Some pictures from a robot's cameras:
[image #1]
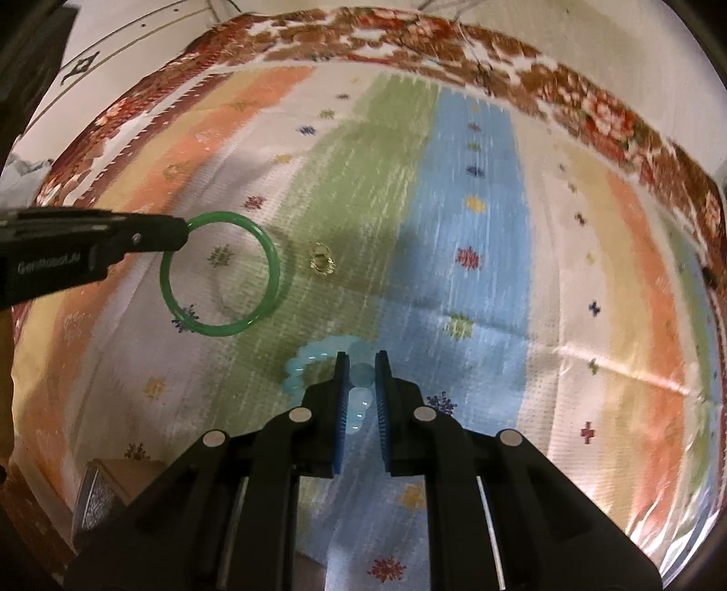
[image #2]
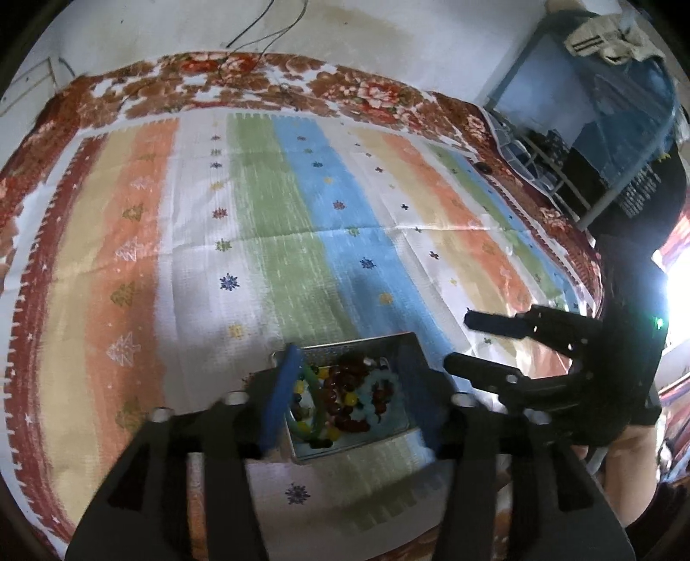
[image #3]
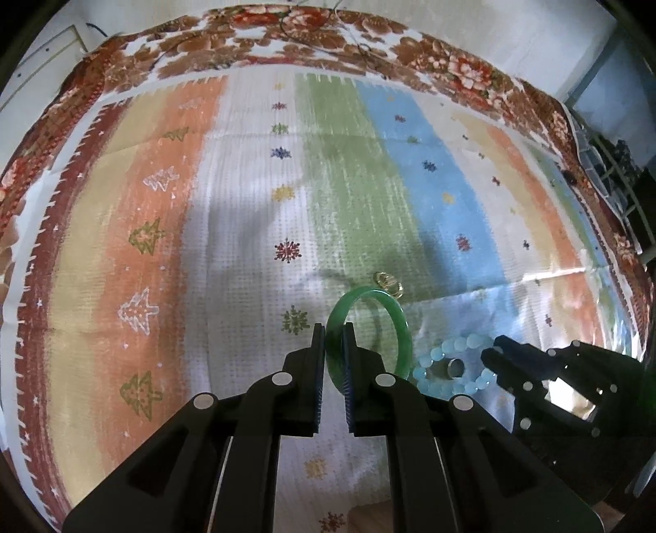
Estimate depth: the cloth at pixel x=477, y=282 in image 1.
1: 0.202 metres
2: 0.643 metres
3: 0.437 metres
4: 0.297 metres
1
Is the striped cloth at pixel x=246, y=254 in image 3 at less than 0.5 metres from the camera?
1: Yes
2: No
1
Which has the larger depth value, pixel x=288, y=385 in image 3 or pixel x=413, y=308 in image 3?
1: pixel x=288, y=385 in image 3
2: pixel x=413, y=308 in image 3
2
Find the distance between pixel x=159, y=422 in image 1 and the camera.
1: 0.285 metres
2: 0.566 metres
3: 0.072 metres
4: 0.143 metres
4
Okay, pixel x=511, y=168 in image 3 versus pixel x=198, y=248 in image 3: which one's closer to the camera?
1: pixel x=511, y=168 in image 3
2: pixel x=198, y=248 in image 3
2
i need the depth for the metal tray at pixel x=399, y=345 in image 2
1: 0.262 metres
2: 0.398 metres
1
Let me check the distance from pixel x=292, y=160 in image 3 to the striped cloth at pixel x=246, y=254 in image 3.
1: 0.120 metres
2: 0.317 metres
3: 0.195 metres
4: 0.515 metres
1
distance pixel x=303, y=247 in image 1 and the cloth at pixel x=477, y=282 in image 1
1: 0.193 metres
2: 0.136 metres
2
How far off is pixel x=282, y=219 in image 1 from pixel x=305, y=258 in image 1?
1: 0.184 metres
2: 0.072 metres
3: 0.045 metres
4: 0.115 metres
3
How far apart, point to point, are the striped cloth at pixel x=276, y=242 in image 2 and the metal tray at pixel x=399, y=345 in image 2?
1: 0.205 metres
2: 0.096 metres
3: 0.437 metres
1
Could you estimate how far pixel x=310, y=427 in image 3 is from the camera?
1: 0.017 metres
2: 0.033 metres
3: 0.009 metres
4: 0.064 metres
4
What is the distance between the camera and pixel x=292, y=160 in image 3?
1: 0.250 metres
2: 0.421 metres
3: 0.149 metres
1
